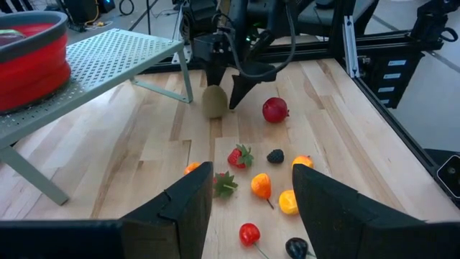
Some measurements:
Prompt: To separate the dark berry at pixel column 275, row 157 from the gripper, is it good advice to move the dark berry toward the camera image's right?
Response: Yes

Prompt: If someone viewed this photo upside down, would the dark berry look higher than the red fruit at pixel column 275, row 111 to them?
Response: Yes

